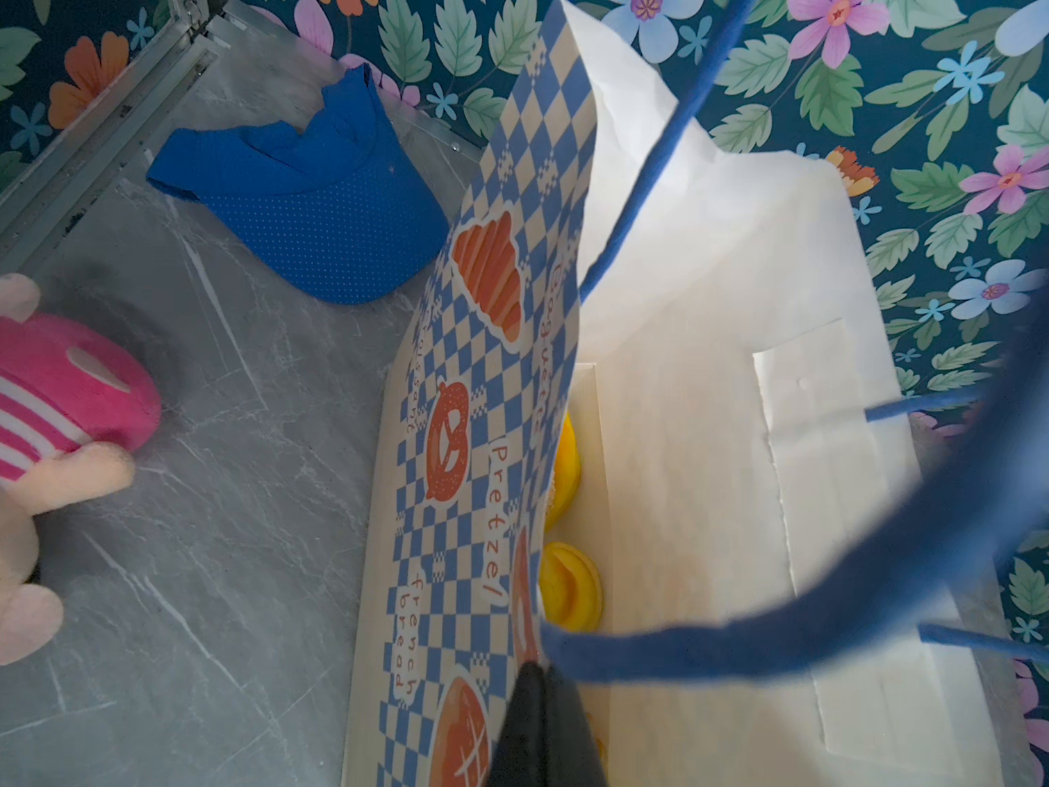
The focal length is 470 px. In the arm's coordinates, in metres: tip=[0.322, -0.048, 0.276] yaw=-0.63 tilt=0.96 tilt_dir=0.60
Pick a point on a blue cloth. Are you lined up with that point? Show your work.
Blue cloth: pixel (322, 198)
Spot straight below the gripper: (437, 667)
Error right in the picture: about -0.086 m
Error up in the picture: about 0.301 m
Picture right, in the arm's axes = (cos(yaw), sin(yaw)) = (cos(-0.63), sin(-0.63)) = (0.808, -0.589)
Picture up, in the arm's axes = (-sin(yaw), cos(yaw)) = (0.589, 0.808)
Move = error right * picture right + error up * picture up = -0.086 * (0.808, -0.589) + 0.301 * (0.589, 0.808) = (0.108, 0.294) m
Target = tip + move = (0.322, -0.048) + (0.108, 0.294) = (0.430, 0.246) m
Distance to move = sqrt(0.108^2 + 0.294^2) = 0.313 m
Lined up (within 0.02 m)? 0.313 >= 0.02, so no
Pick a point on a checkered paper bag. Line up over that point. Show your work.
Checkered paper bag: pixel (730, 302)
Spot straight below the gripper: (437, 667)
Error right in the picture: about 0.121 m
Error up in the picture: about 0.154 m
Picture right, in the arm's axes = (cos(yaw), sin(yaw)) = (cos(-0.63), sin(-0.63)) = (0.808, -0.589)
Picture up, in the arm's axes = (-sin(yaw), cos(yaw)) = (0.589, 0.808)
Move = error right * picture right + error up * picture up = 0.121 * (0.808, -0.589) + 0.154 * (0.589, 0.808) = (0.188, 0.053) m
Target = tip + move = (0.322, -0.048) + (0.188, 0.053) = (0.510, 0.005) m
Distance to move = sqrt(0.188^2 + 0.053^2) = 0.195 m
Lined up before the move (within 0.02 m)? 0.195 >= 0.02, so no
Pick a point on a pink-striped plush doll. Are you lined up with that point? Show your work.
Pink-striped plush doll: pixel (30, 401)
Spot straight below the gripper: (437, 667)
Error right in the picture: about -0.179 m
Error up in the picture: about 0.107 m
Picture right, in the arm's axes = (cos(yaw), sin(yaw)) = (cos(-0.63), sin(-0.63)) = (0.808, -0.589)
Picture up, in the arm's axes = (-sin(yaw), cos(yaw)) = (0.589, 0.808)
Move = error right * picture right + error up * picture up = -0.179 * (0.808, -0.589) + 0.107 * (0.589, 0.808) = (-0.082, 0.192) m
Target = tip + move = (0.322, -0.048) + (-0.082, 0.192) = (0.240, 0.144) m
Distance to move = sqrt((-0.082)^2 + 0.192^2) = 0.209 m
Lined up (within 0.02 m)? 0.209 >= 0.02, so no
